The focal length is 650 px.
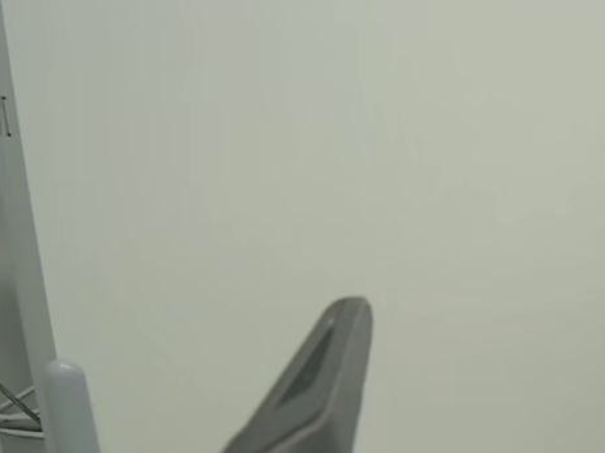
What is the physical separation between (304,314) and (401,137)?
0.215 m

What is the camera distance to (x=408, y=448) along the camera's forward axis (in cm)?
74.4

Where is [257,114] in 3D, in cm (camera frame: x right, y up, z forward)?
(-3.8, 10.4, 65.3)

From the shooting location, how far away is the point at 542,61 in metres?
0.588

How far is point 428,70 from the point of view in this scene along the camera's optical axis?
61.1 centimetres

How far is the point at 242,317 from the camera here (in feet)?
2.368

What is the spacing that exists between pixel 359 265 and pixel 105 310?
10.33 inches

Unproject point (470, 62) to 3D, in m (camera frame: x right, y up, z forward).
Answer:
(0.154, 0.157, 0.601)

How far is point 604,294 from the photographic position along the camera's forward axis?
64.7 cm

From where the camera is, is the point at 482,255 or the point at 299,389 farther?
the point at 482,255

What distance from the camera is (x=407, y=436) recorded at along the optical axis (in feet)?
2.428

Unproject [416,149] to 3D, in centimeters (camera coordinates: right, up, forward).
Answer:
(10.9, 7.7, 63.5)

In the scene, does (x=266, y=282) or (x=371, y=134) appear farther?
(x=266, y=282)

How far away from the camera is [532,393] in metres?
0.698

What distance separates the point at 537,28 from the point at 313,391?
57.7cm

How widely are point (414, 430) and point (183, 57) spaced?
1.500 ft

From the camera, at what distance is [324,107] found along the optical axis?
639mm

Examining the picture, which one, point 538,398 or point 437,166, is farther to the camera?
point 538,398

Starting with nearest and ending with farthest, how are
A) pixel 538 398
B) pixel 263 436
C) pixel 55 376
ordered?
pixel 263 436 < pixel 538 398 < pixel 55 376

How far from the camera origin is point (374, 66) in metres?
0.619

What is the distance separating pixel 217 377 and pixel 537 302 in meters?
0.357

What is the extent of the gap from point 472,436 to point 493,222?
0.877 ft

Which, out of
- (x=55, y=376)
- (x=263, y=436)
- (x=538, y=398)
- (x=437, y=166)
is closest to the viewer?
(x=263, y=436)
